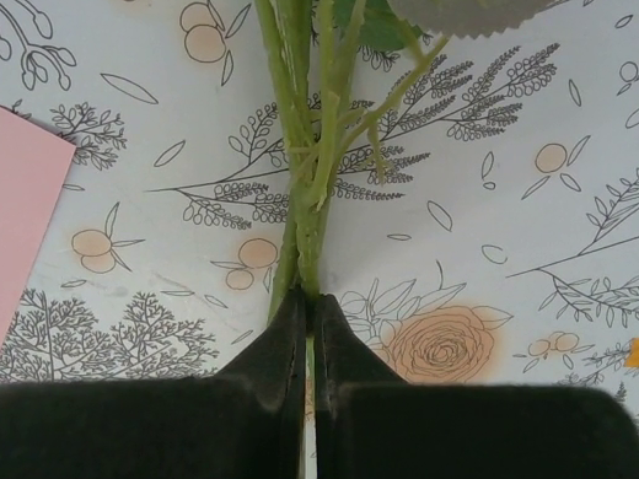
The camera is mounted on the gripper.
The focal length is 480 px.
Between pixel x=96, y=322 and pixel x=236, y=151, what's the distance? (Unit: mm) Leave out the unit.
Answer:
74
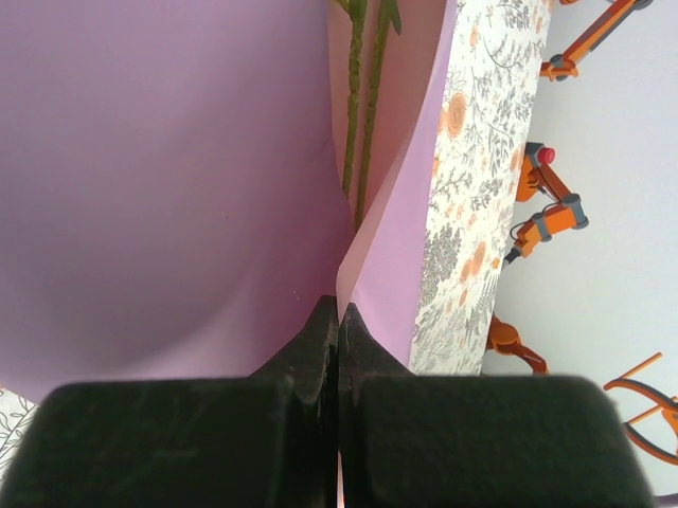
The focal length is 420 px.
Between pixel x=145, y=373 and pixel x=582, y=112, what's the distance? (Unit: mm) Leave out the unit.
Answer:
652
